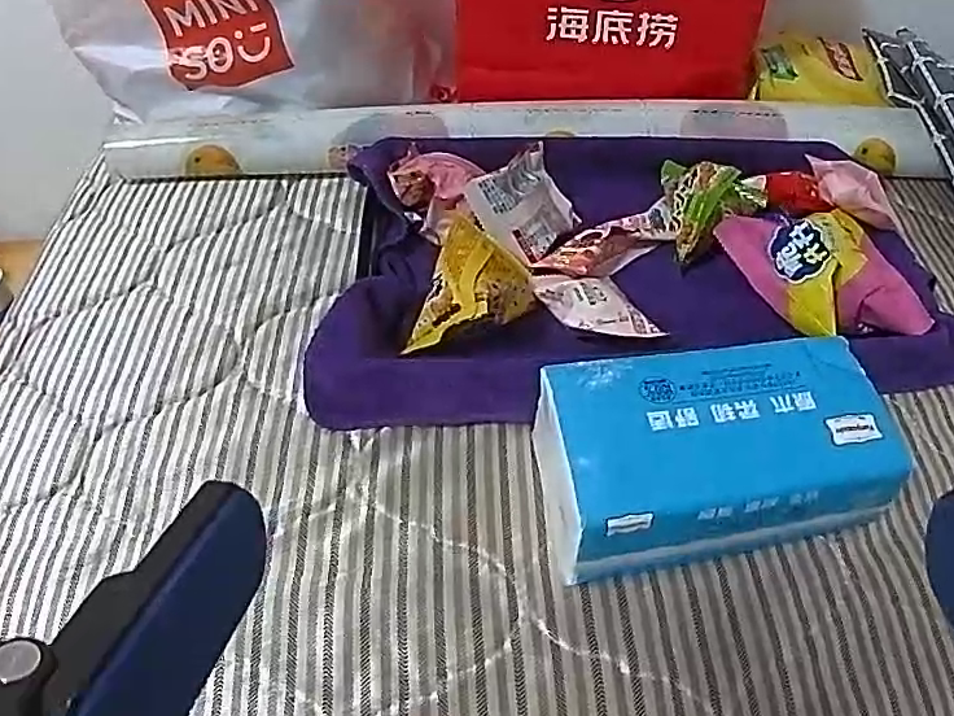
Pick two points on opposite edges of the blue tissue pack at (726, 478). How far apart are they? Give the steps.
Real size: about 9.2 cm
Edges: (706, 350), (738, 550)
Apparent size = sqrt((738 - 706)^2 + (550 - 350)^2) = 203 px
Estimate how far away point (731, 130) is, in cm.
56.9
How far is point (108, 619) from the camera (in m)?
0.071
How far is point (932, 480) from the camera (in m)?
0.392
